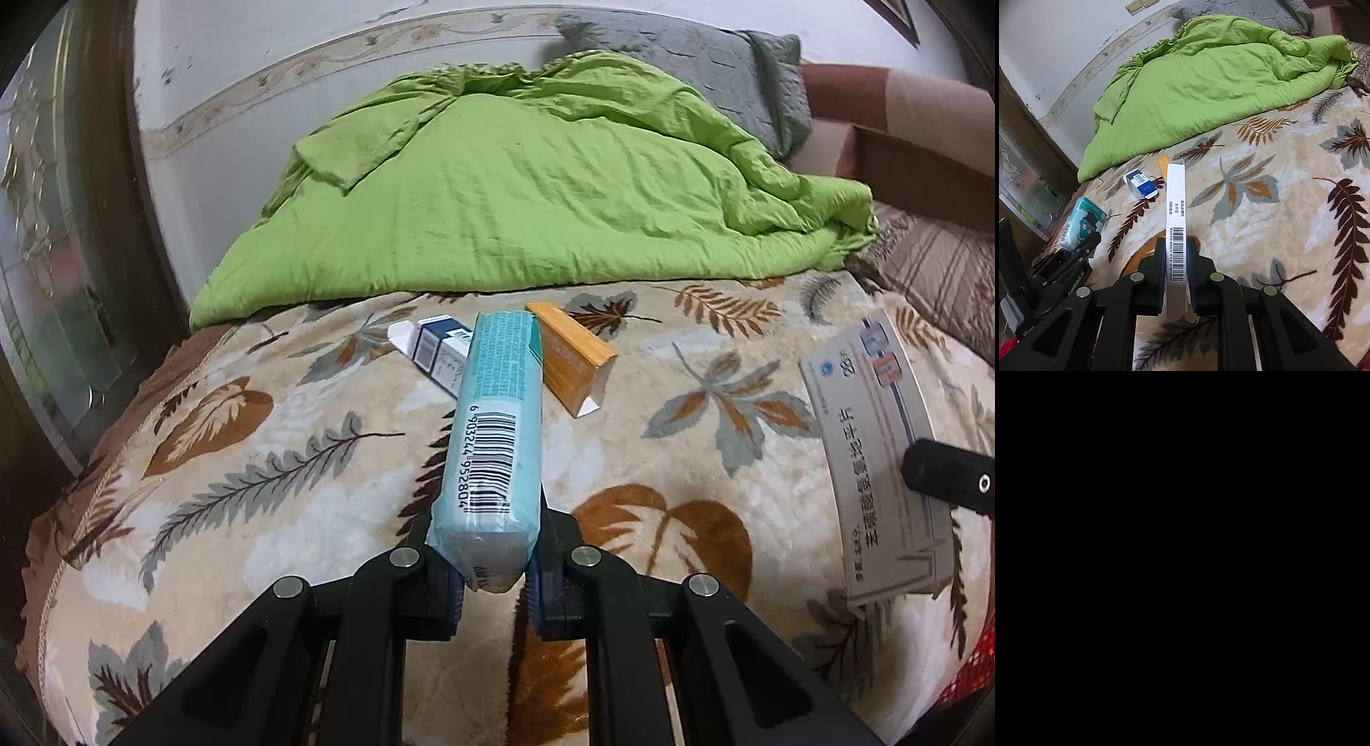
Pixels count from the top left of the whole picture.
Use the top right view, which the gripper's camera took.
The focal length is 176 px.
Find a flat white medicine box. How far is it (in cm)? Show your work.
Pixel: (1175, 228)
Edge pixels: (1165, 239), (1186, 239)
Apparent size = 1186 − 1165 = 21 px
Real size ≈ 1.4 cm
Depth = focal length × real size / apparent size = 176 × 1.4 / 21 = 11.7 cm
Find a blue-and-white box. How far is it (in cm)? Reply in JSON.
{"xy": [1140, 187], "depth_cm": 37.4}
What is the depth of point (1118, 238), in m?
0.335
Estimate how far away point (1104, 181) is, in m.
0.628
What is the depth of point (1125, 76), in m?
0.596
